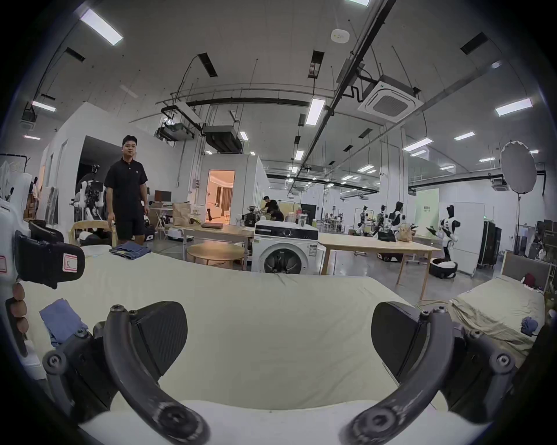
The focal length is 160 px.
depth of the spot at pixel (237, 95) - 4.365 m.
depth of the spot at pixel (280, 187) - 8.268 m.
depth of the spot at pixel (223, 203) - 7.138 m.
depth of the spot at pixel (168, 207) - 4.395 m.
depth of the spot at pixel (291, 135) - 7.926 m.
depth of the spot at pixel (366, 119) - 5.317 m.
